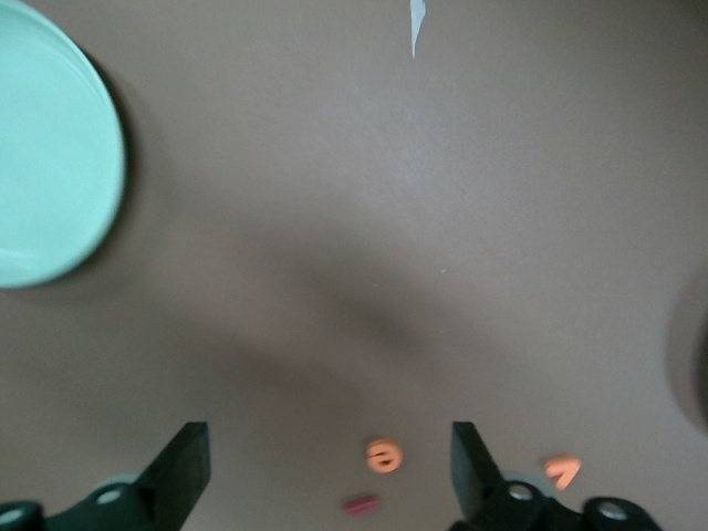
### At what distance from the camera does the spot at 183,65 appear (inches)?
12.1

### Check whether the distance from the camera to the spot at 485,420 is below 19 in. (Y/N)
Y

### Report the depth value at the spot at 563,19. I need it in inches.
11.4

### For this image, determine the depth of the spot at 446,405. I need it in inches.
13.5

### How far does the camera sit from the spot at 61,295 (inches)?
13.4

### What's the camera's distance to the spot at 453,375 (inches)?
13.3

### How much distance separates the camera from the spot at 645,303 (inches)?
12.6

